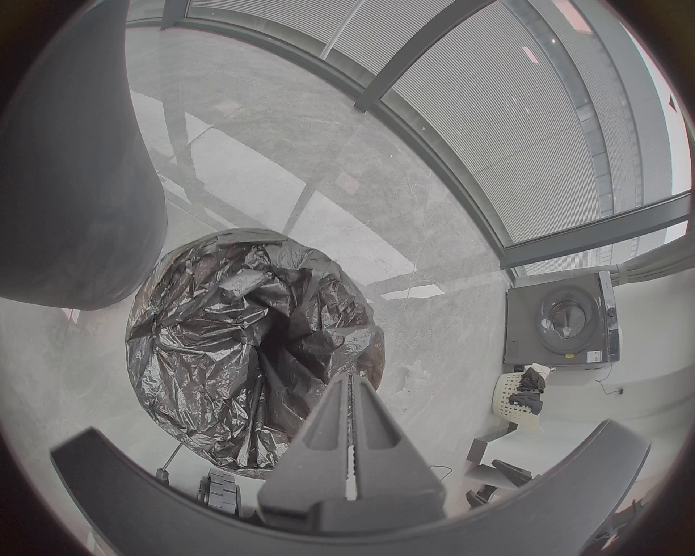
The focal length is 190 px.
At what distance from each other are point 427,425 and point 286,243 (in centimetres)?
80.8

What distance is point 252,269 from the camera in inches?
6.03

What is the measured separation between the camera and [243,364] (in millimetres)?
147

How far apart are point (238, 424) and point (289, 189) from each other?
0.51m

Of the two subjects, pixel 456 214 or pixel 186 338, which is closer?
pixel 186 338

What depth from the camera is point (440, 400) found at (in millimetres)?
625

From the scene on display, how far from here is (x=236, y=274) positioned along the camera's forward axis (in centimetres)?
14.3

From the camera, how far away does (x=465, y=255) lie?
2.979 ft

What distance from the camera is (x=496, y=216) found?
1057 millimetres

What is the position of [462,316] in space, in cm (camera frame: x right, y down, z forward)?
(53.5, 17.9, 78.4)

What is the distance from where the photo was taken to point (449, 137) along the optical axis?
0.77 meters

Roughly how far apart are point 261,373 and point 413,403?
596mm

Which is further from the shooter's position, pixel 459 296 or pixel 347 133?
pixel 459 296

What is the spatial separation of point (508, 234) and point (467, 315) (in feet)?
2.88

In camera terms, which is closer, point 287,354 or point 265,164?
point 287,354

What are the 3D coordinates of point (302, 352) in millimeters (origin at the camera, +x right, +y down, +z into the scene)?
(-46, 77, 183)

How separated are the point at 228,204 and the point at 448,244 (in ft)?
2.90

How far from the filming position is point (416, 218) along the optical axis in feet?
2.38

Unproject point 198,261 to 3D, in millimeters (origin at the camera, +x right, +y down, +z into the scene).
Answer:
(-127, -15, 134)

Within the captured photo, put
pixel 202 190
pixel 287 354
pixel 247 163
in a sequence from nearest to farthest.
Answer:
pixel 287 354, pixel 202 190, pixel 247 163

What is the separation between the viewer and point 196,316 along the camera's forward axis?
0.421 ft

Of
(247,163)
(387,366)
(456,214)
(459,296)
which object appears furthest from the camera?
(456,214)

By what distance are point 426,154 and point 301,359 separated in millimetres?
1128
